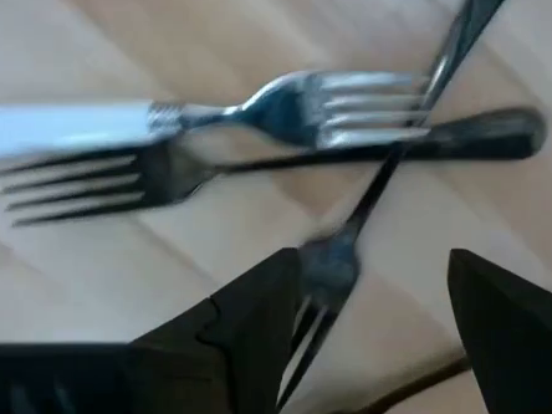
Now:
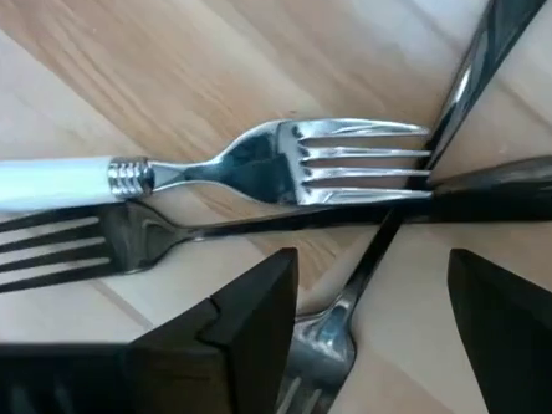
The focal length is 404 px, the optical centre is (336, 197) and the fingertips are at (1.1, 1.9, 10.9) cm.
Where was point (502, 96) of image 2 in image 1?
[483, 54]
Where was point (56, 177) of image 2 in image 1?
[99, 118]
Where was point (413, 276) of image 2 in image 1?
[410, 205]
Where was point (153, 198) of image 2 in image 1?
[187, 138]
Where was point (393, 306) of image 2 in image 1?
[392, 233]
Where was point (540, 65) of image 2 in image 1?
[513, 32]
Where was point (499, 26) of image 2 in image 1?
[478, 5]
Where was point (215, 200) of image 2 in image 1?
[244, 140]
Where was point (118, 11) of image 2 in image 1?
out of view
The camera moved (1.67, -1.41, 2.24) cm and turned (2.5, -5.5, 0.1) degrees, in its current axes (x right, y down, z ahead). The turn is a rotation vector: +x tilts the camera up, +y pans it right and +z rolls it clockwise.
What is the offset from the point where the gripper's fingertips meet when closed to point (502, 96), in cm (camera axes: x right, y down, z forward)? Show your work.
Match in image 1: (483, 54)
Lens distortion: small
Without the rotation = (483, 54) rotated by (-2.5, 5.5, -0.1) degrees = (526, 68)
Disparity in y = 68 - 96 = -28 px
Pixels from centre = 68 - 197 = -129 px
Depth = (focal length · move down - pixels from centre · move ahead) / disparity = (404 · (-1.41) - (-129) · 2.24) / (-28) = (-569.64 - (-288.96)) / (-28) = -280.68 / (-28) = 10.0 cm
Right of the camera = (x - centre x) · depth / focal length = (502 - 336) · 10.0 / 404 = 4.1 cm
Down from the camera = (y - centre y) · depth / focal length = (96 - 197) · 10.0 / 404 = -2.5 cm
From the fingertips = (right, down, depth) - fingertips = (4.1, -2.5, 10.0) - (1.1, 1.9, 10.9) = (3.0, -4.4, -0.9) cm
Is that point where the fingertips would close? no
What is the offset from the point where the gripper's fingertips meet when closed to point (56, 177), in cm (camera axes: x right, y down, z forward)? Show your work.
Match in image 1: (99, 118)
Lens distortion: small
Without the rotation = (99, 118) rotated by (-2.5, 5.5, -0.1) degrees = (150, 140)
Disparity in x = 150 - 56 = 94 px
Pixels from centre = 150 - 336 = -186 px
Depth = (focal length · move right - pixels from centre · move ahead) / disparity = (404 · 1.67 - (-186) · 2.24) / 94 = (674.68 - (-416.64)) / 94 = 1091.32 / 94 = 11.6 cm
Right of the camera ≈ -8.2 cm
Down from the camera ≈ -0.6 cm
From the fingertips = (right, down, depth) - fingertips = (-8.2, -0.6, 11.6) - (1.1, 1.9, 10.9) = (-9.3, -2.5, 0.7) cm
Is that point where the fingertips would close? no
